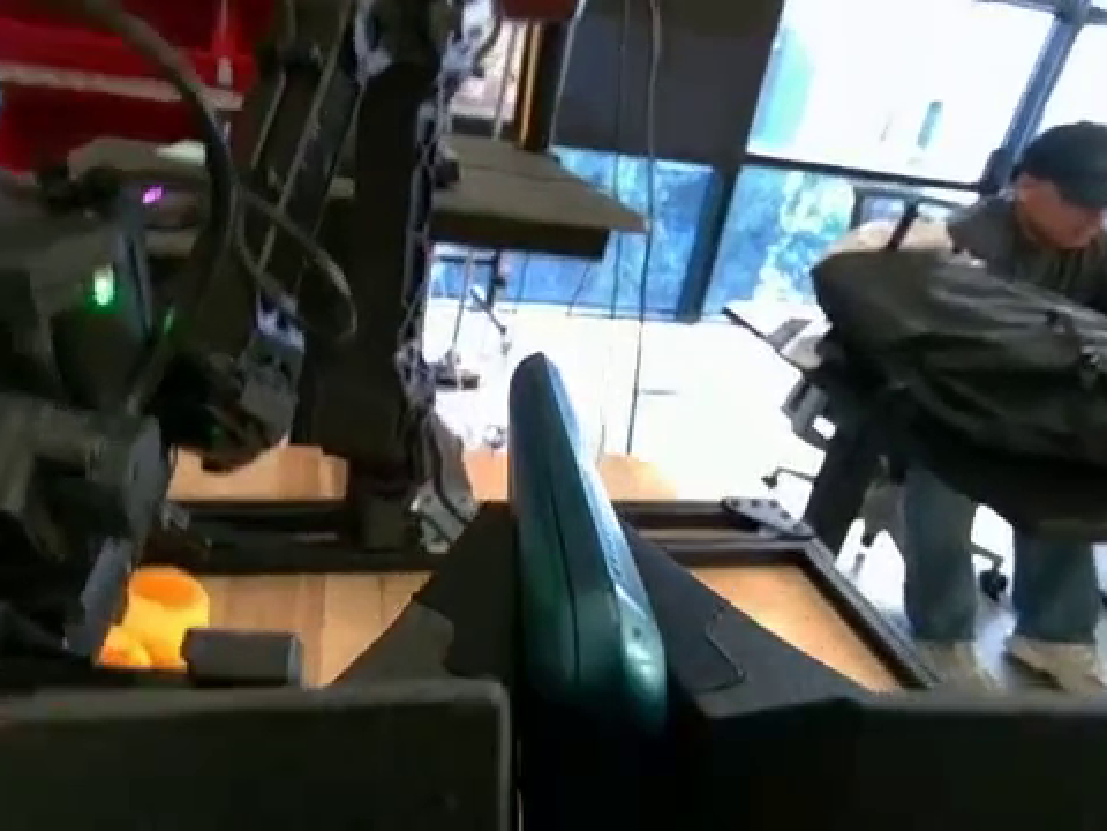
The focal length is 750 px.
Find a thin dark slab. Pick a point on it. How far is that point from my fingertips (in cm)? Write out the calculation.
Where the fingertips would meet: at (563, 542), depth ≈ 10.9 cm
Thin dark slab: at (559, 555), depth ≈ 7.8 cm
Ahead = object depth − fingertip depth = 7.8 − 10.9 = -3.1 cm
Right of the fingertips ≈ -0.3 cm
Down from the fingertips ≈ -0.4 cm
Distance = √(ahead² + right² + down²) = √((-3.1)² + (-0.3)² + (-0.4)²) = 3.1 cm
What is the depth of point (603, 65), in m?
3.27
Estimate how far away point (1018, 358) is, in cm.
96.9
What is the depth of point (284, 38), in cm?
34.4
